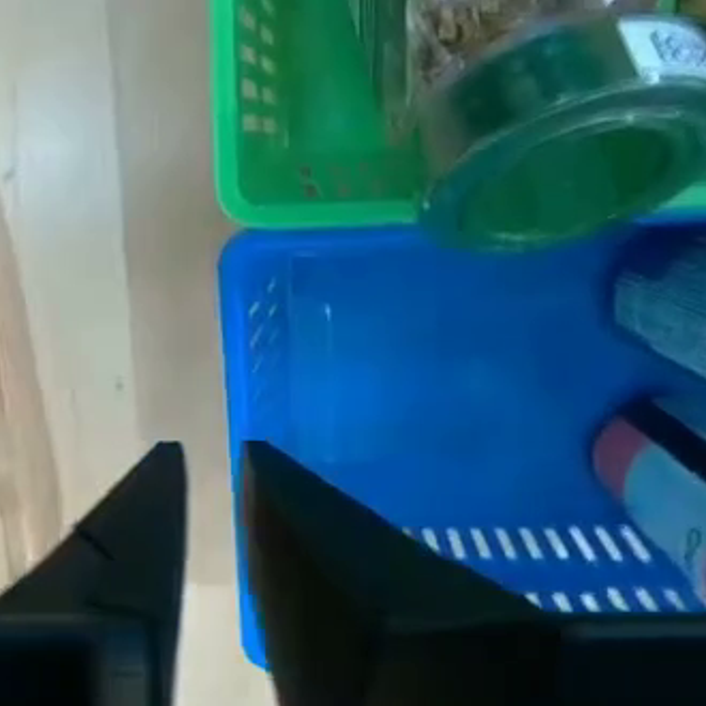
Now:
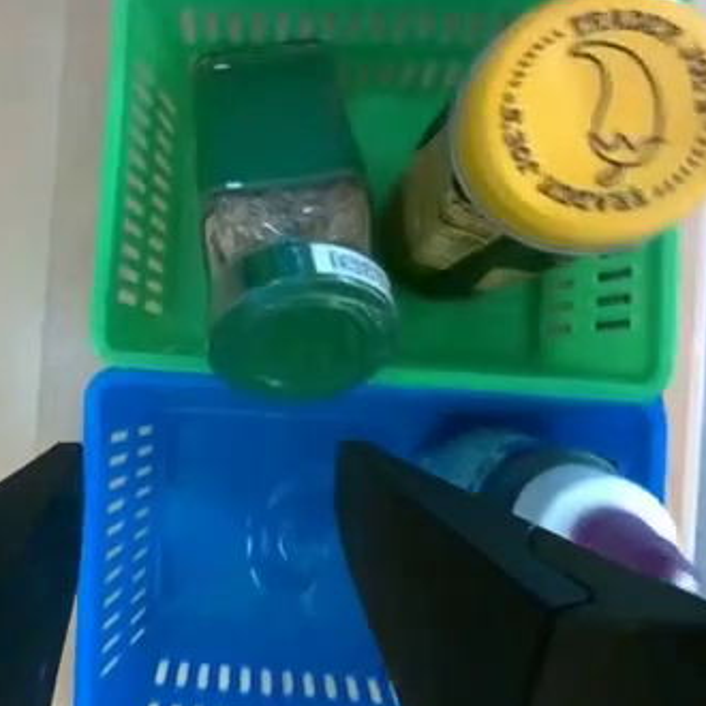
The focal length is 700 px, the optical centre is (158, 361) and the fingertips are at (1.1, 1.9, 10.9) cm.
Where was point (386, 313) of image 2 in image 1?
out of view
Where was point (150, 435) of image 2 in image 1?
[274, 293]
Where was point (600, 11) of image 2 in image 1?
out of view
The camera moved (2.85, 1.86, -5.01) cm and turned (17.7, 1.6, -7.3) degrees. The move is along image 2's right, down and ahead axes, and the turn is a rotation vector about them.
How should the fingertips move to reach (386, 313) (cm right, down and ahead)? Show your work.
In image 1: out of view, so can't triangulate
Depth ≈ 15.8 cm
Right of the camera = (x − centre x) × depth ÷ focal length = (386 − 158) × 15.8 ÷ 700 = 5.1 cm
Down from the camera = (y − centre y) × depth ÷ focal length = (313 − 361) × 15.8 ÷ 700 = -1.1 cm
Offset = (right, down, depth) − fingertips = (5.1, -1.1, 15.8) − (1.1, 1.9, 10.9) = (4.0, -3.0, 4.9) cm
If I closed now, would that point be between the fingertips? no
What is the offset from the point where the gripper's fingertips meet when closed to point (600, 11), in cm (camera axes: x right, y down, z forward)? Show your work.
In image 1: out of view, so can't triangulate
Depth ≈ 12.9 cm
Right of the camera ≈ 8.3 cm
Down from the camera ≈ -6.5 cm
Offset = (right, down, depth) − fingertips = (8.3, -6.5, 12.9) − (1.1, 1.9, 10.9) = (7.2, -8.4, 2.0) cm
If I closed now, would that point be between the fingertips? no
